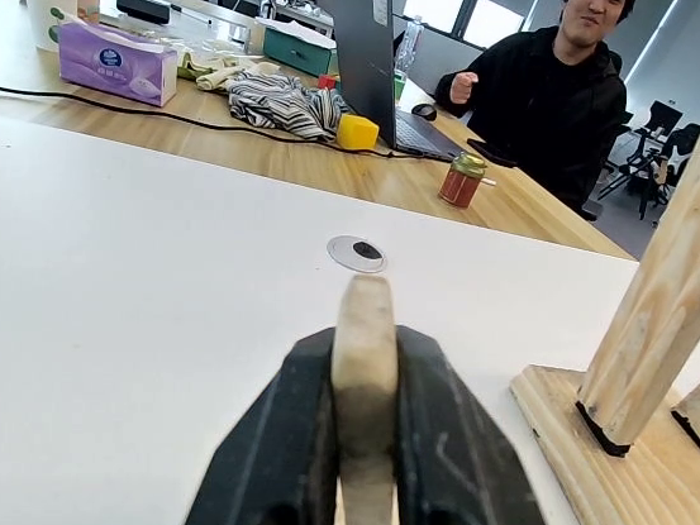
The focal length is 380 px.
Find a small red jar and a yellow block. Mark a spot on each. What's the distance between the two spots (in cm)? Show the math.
Small red jar: at (460, 184), depth ≈ 56.3 cm
Yellow block: at (357, 130), depth ≈ 61.7 cm
Gap across the image ≈ 18.2 cm
Depth gap = 61.7 - 56.3 = 5.4 cm
Straight-line distance = sqrt(gap across the image^2 + depth gap^2) = sqrt(18.2^2 + 5.4^2) = 19.0 cm
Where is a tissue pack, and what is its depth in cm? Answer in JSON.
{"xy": [118, 62], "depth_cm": 49.3}
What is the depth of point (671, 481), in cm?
22.0
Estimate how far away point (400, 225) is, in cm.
43.7
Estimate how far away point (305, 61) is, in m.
1.005
